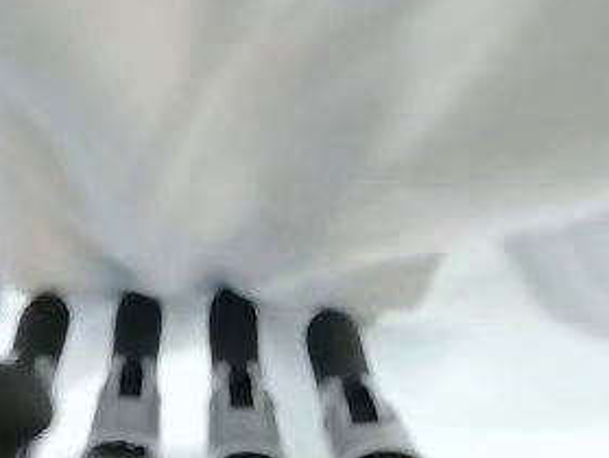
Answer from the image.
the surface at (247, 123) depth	11.9 cm
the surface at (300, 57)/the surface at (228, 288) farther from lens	The surface at (228, 288)
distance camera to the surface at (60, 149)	11.5 cm
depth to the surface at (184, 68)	11.1 cm
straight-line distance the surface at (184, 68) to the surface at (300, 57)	1.9 cm
